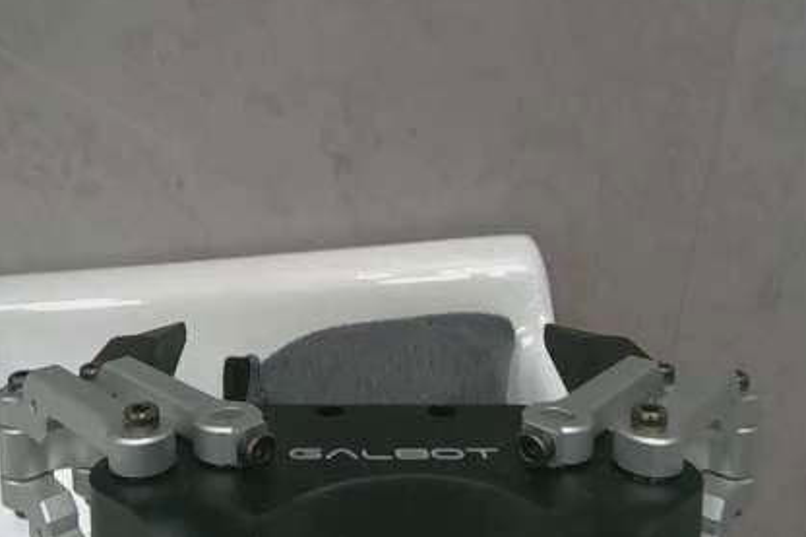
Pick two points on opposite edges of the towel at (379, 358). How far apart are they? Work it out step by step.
Physical size ≈ 9.4 cm
Endpoints: (268, 358), (514, 358)
Apparent size = 514 − 268 = 246 px
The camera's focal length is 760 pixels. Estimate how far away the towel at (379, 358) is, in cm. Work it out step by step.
Distance = focal length × physical size / apparent size = 760 × 9.4 / 246 = 29.0 cm
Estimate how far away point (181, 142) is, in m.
0.298
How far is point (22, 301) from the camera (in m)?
0.314
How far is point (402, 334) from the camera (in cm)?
28.9
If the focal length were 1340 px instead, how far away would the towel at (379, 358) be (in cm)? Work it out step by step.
Distance = focal length × physical size / apparent size = 1340 × 9.4 / 246 = 51.2 cm
